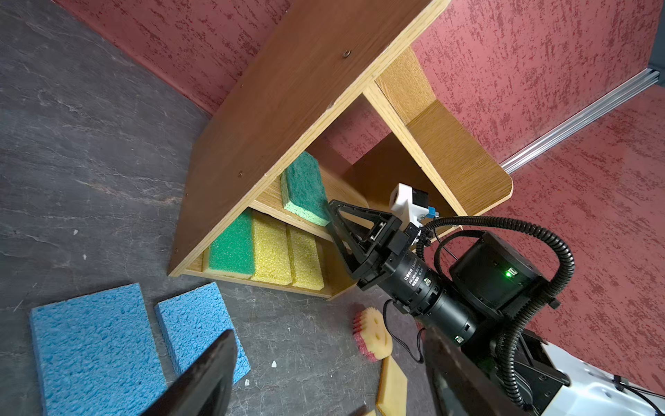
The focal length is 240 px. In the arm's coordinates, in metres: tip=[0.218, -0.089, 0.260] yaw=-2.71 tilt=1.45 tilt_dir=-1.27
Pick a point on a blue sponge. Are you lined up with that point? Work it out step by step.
Blue sponge: pixel (192, 317)
Where the gripper would land, going straight down: below the image
Gap right in the image ≈ 0.017 m
Gap up in the image ≈ 0.112 m
Image right, in the arm's axes = (cos(yaw), sin(yaw)) = (cos(-2.71), sin(-2.71)) = (-0.908, -0.418)
Image up, in the arm's axes = (-sin(yaw), cos(yaw)) = (0.418, -0.908)
Move = gap right × image right + gap up × image up = 0.017 × (-0.908, -0.418) + 0.112 × (0.418, -0.908) = (0.031, -0.109) m
New position = tip + move = (0.218, -0.089) + (0.031, -0.109) = (0.249, -0.198) m
Length of the move = √(0.031² + (-0.109)²) = 0.113 m
Lined up (within 0.02 m)? 0.113 ≥ 0.02, so no
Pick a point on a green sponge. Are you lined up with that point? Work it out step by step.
Green sponge: pixel (303, 191)
Where the gripper would land, going straight down: below the image
Gap right in the image ≈ 0.030 m
Gap up in the image ≈ 0.205 m
Image right, in the arm's axes = (cos(yaw), sin(yaw)) = (cos(-2.71), sin(-2.71)) = (-0.908, -0.418)
Image up, in the arm's axes = (-sin(yaw), cos(yaw)) = (0.418, -0.908)
Move = gap right × image right + gap up × image up = 0.030 × (-0.908, -0.418) + 0.205 × (0.418, -0.908) = (0.058, -0.199) m
New position = tip + move = (0.218, -0.089) + (0.058, -0.199) = (0.276, -0.288) m
Length of the move = √(0.058² + (-0.199)²) = 0.207 m
Lined up (within 0.02 m)? 0.207 ≥ 0.02, so no
